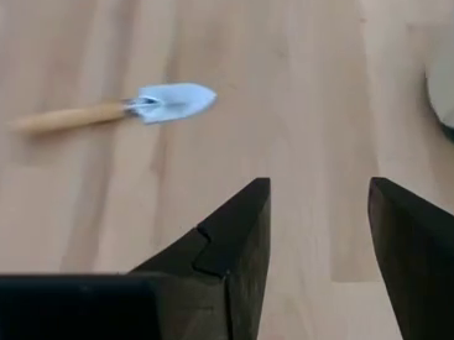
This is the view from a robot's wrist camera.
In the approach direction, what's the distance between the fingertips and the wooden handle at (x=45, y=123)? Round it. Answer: 23 centimeters
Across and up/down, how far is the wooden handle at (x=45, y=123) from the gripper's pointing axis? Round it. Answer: 22 centimeters to the left and 7 centimeters down
